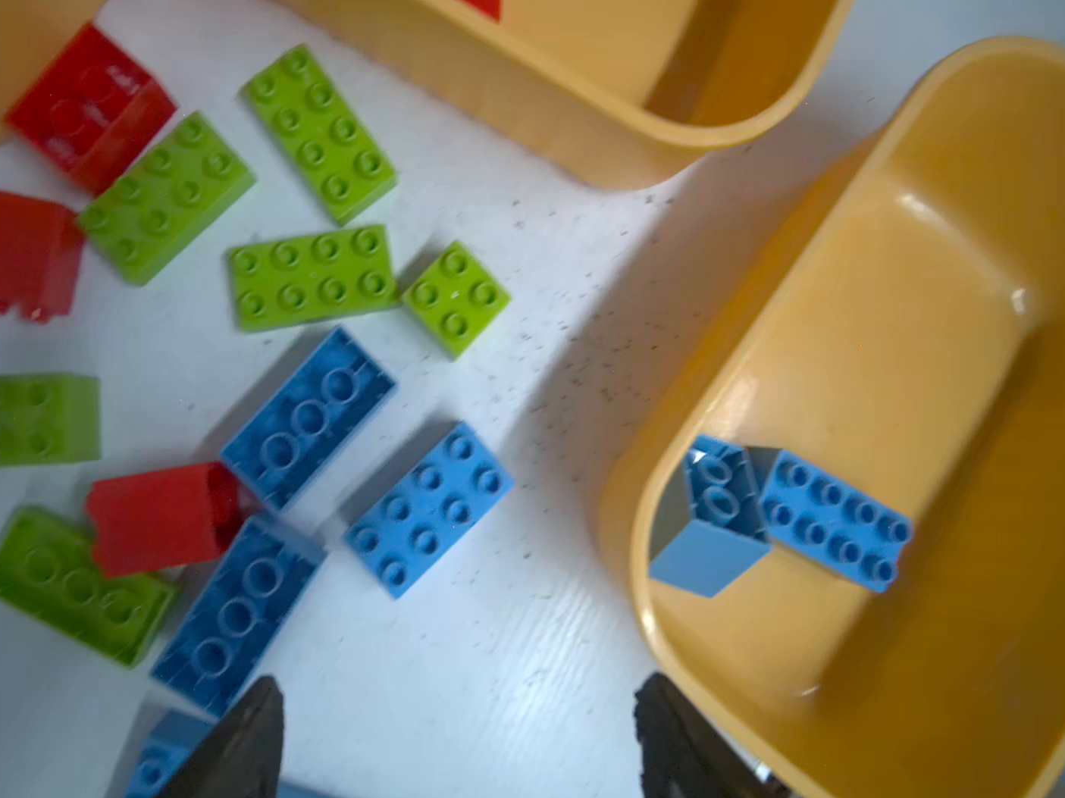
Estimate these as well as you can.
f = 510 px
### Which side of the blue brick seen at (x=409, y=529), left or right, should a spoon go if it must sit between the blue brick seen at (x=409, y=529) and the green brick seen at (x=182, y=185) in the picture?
left

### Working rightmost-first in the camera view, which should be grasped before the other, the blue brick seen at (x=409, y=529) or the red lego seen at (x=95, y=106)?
the blue brick

